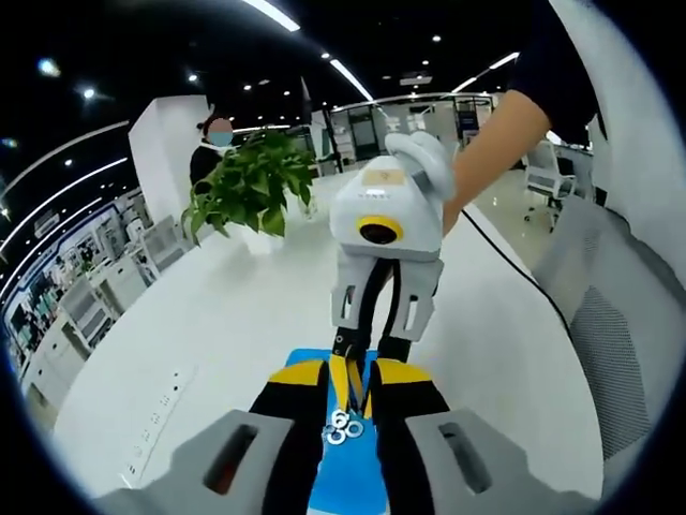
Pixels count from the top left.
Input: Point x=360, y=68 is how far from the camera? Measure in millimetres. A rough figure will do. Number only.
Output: 3435
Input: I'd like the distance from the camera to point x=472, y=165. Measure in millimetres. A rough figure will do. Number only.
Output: 192
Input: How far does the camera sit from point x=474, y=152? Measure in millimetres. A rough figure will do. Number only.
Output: 190
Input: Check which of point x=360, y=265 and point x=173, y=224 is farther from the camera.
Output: point x=173, y=224
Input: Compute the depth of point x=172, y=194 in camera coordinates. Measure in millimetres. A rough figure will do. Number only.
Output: 2254
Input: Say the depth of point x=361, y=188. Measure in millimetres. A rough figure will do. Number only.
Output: 123
